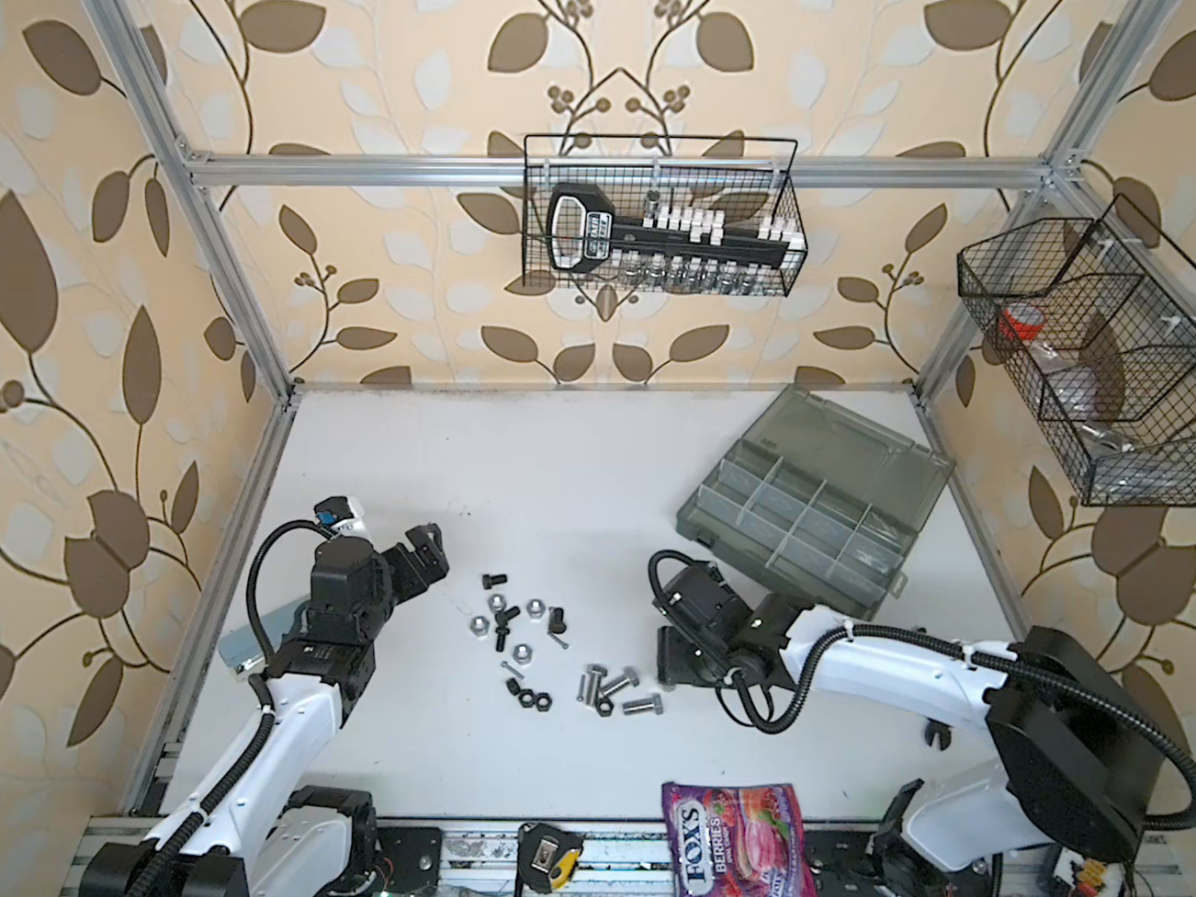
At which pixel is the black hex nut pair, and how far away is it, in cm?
(527, 698), 87.5 cm
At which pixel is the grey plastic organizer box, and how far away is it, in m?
(819, 499), 1.059 m
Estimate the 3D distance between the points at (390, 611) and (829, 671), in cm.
44.7
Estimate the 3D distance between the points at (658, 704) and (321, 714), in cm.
44.7
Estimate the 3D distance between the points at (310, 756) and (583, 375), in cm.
83.6
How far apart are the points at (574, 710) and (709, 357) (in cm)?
66.2
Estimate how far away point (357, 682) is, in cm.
62.5
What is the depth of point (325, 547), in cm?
66.9
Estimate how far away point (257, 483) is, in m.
1.15
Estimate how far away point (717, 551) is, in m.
1.00
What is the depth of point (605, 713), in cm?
86.4
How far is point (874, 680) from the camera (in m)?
0.54
